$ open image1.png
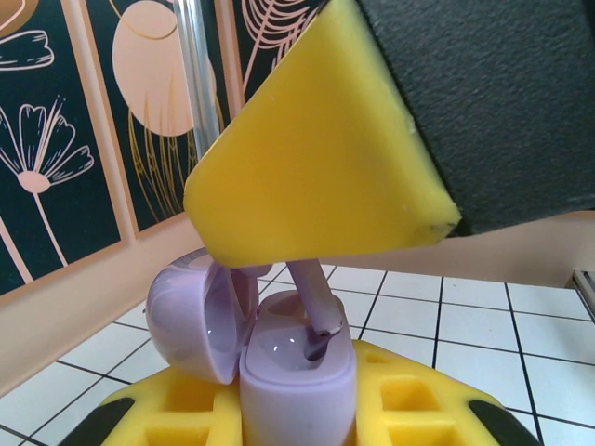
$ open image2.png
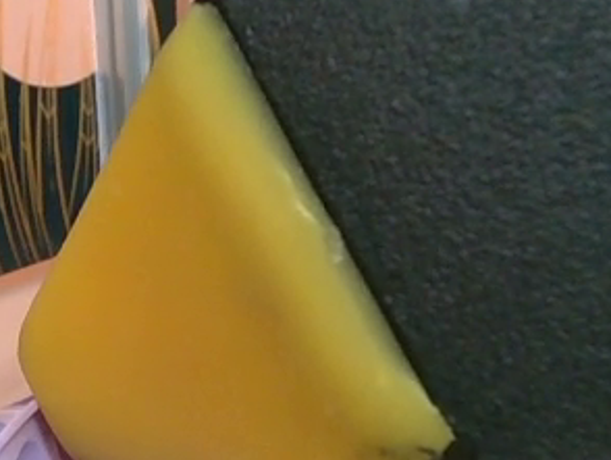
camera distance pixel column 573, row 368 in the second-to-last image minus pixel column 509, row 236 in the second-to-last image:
-238 mm
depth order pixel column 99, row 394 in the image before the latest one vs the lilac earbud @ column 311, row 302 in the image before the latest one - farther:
Pixel column 99, row 394 in the image before the latest one
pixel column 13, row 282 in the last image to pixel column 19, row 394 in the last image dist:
111 mm
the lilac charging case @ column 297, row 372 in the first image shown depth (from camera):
59 mm
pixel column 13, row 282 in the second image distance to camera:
750 mm
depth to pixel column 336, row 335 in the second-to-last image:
71 mm
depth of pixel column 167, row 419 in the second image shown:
65 mm
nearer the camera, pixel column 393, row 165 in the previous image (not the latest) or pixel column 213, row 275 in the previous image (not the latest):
Pixel column 393, row 165 in the previous image (not the latest)
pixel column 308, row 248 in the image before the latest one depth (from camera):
54 mm
